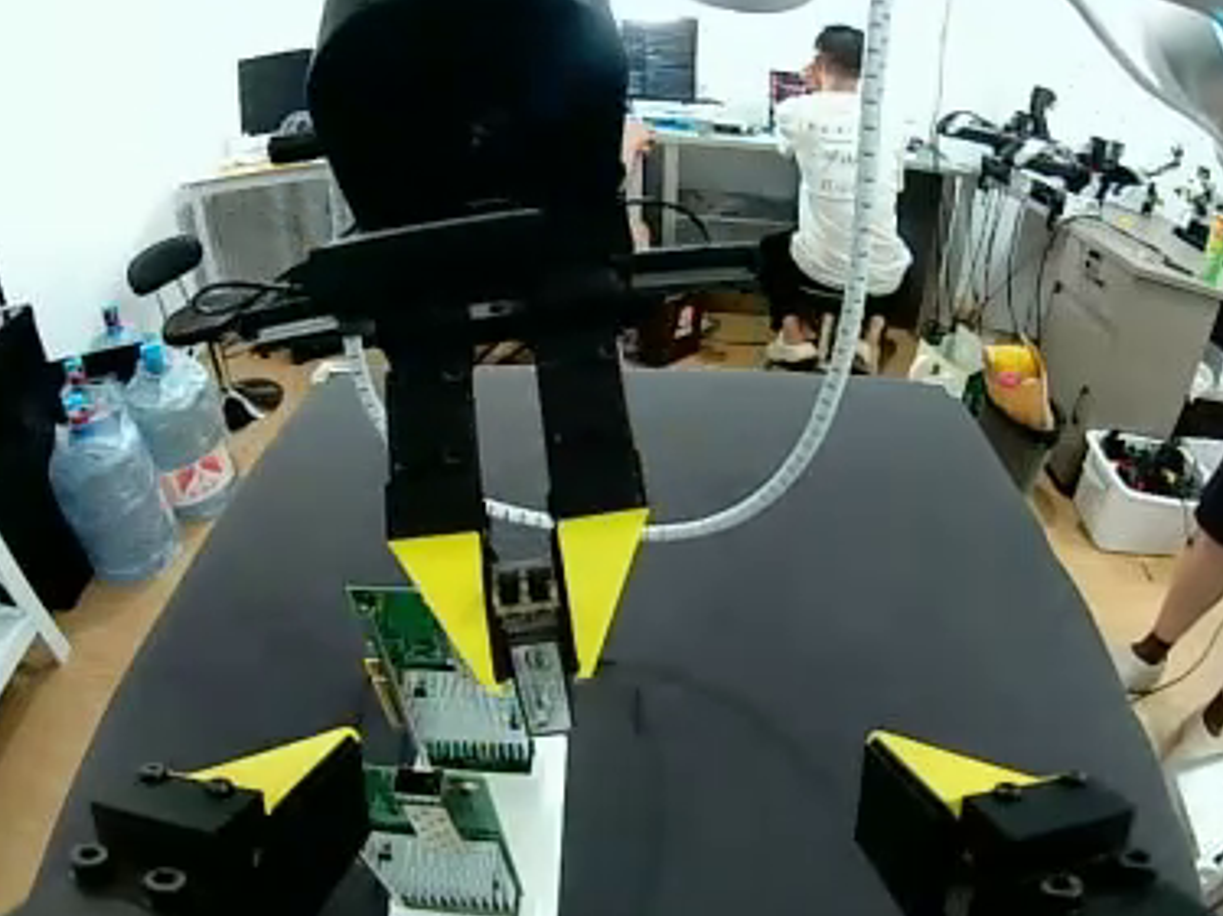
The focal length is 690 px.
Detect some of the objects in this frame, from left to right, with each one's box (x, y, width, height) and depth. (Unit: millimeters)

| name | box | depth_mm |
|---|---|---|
| black stool | [127, 235, 157, 195] | 1826 |
| computer monitor | [238, 49, 75, 88] | 2214 |
| green circuit board | [346, 587, 189, 186] | 293 |
| computer monitor | [620, 20, 78, 81] | 2352 |

